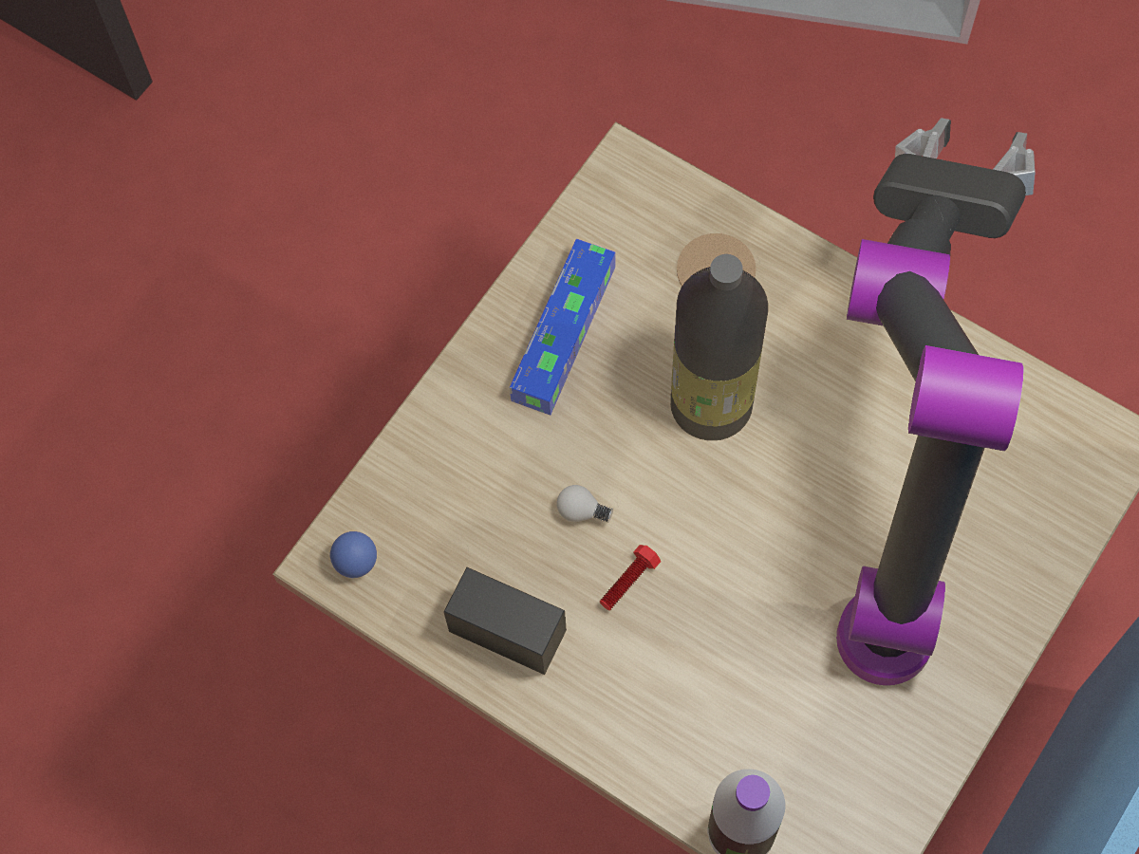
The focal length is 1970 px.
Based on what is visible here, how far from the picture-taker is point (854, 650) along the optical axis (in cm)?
195.1

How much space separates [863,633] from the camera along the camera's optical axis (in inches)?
73.86

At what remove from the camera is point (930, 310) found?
66.17 inches

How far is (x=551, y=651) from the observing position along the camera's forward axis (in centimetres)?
196.6

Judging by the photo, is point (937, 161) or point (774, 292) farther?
point (774, 292)

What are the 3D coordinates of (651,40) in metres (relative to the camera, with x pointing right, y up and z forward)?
(0.138, 0.650, 3.307)

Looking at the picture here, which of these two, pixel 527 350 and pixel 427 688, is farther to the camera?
pixel 427 688

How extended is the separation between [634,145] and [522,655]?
61.8 centimetres

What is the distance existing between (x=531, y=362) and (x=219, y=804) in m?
1.068

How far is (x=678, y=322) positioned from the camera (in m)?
1.886

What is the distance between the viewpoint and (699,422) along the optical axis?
6.696 feet

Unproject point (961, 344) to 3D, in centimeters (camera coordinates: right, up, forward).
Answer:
(32.5, 6.8, 163.3)

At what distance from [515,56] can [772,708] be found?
1.637 m

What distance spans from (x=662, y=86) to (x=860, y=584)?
1563 mm

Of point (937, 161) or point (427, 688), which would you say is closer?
point (937, 161)

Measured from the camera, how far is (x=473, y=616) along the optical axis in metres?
1.937

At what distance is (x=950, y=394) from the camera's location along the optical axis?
1579 millimetres
